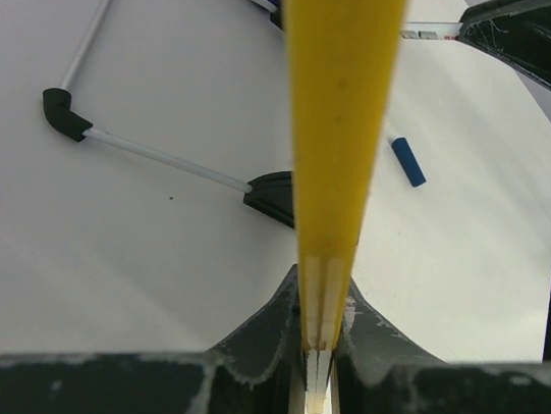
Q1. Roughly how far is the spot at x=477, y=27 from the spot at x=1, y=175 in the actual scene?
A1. I get 25.9 cm.

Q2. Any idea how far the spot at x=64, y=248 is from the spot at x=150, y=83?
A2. 10.2 cm

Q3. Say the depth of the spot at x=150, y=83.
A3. About 24.3 cm from the camera.

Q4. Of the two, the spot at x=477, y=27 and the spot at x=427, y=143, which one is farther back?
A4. That would be the spot at x=427, y=143.

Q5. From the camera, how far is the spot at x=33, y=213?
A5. It's 18.5 cm away.

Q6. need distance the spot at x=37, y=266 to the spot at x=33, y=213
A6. Just about 2.2 cm.

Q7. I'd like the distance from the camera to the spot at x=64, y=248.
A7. The camera is 18.6 cm from the spot at x=64, y=248.

